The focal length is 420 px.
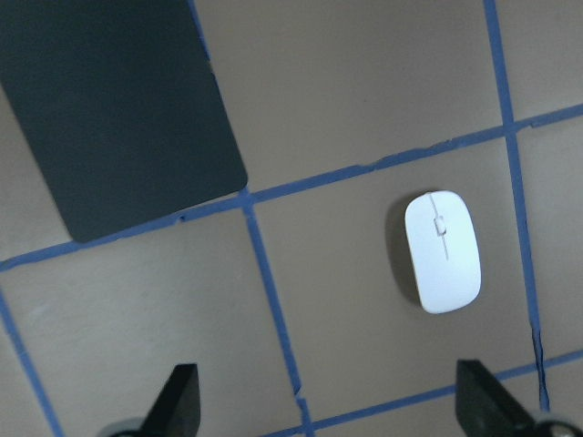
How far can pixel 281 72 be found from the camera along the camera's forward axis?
0.346 metres

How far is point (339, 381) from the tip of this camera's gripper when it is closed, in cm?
27.6

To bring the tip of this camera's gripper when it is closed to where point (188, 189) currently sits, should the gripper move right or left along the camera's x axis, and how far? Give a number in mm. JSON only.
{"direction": "left", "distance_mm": 102}

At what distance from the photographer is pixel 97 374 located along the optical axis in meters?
0.400

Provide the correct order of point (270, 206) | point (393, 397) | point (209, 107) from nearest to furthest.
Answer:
point (209, 107) < point (270, 206) < point (393, 397)

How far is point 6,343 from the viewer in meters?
0.388

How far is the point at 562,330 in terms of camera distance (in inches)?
16.26

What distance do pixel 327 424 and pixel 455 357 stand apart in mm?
143

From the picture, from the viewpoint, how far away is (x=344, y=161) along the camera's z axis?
0.365 meters

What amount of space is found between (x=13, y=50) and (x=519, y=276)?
476 mm

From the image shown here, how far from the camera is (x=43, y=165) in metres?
0.352

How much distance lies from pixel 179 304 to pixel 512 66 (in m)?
0.355

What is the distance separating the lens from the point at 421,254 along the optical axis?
0.363 metres

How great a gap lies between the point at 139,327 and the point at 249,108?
222 millimetres

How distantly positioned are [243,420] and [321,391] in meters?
0.082

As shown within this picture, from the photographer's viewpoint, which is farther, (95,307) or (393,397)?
(393,397)

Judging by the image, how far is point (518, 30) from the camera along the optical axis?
1.138ft

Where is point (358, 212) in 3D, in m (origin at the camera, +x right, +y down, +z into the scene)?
(0.058, -0.005, 0.376)

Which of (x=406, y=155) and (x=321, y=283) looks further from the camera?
(x=321, y=283)

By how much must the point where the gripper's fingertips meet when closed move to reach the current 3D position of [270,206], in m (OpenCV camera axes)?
(-0.032, -0.068, 0.211)

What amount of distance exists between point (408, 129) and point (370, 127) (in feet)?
0.109

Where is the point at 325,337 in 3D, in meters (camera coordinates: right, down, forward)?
(0.031, 0.113, 0.403)

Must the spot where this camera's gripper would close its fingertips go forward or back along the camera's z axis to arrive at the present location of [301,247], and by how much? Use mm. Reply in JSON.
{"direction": "forward", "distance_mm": 221}

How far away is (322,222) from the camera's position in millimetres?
377

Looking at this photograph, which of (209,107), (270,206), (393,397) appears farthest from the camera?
(393,397)

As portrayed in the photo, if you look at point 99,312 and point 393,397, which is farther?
point 393,397

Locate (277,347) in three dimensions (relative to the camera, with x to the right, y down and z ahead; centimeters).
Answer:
(-1.5, 12.2, 40.3)
